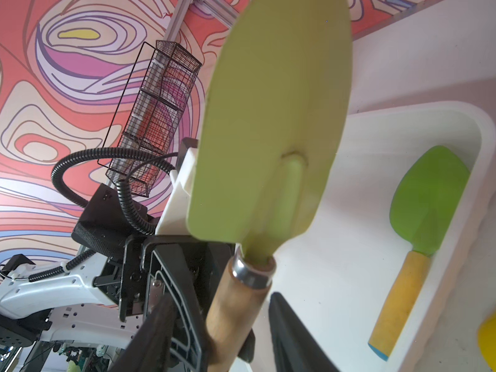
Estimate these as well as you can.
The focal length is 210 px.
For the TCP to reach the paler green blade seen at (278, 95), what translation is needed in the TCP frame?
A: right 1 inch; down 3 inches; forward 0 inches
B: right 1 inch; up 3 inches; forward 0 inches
B
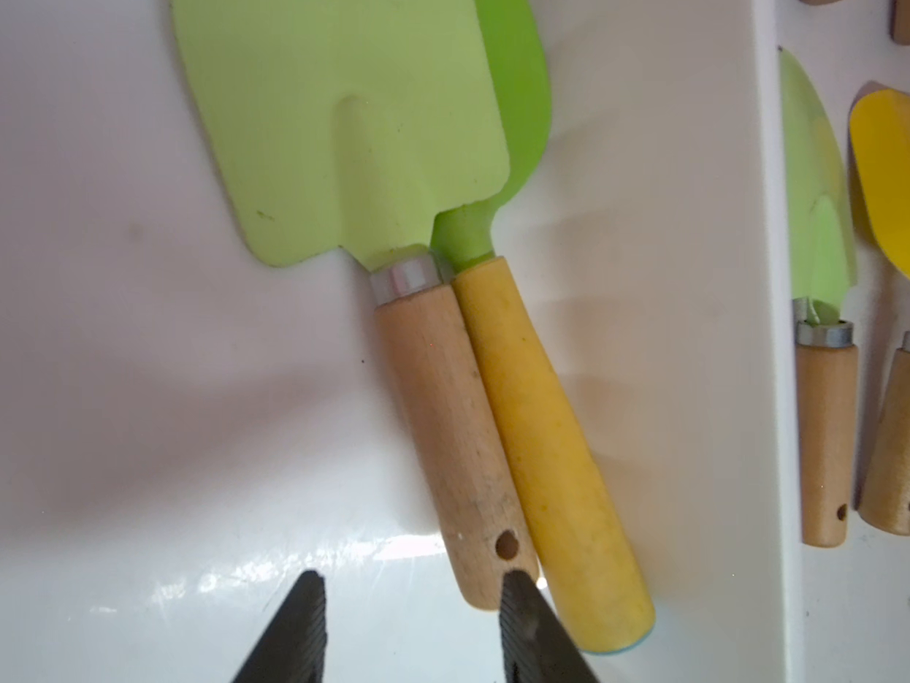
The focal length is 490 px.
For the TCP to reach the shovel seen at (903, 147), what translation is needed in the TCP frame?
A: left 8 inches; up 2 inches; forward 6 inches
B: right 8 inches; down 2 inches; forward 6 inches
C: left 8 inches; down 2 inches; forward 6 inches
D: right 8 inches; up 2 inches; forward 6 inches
D
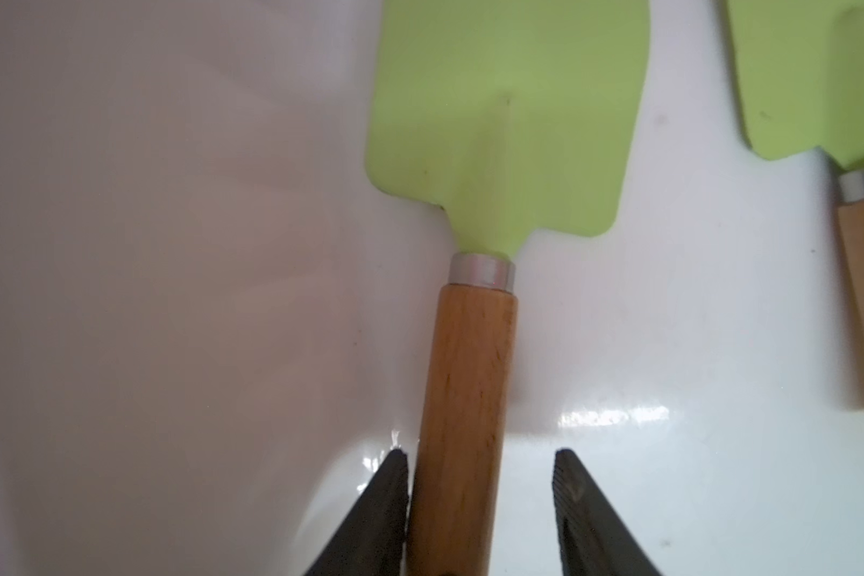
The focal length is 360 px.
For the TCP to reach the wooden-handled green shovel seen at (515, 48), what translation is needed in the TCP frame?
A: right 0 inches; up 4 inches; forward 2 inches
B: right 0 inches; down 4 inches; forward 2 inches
A
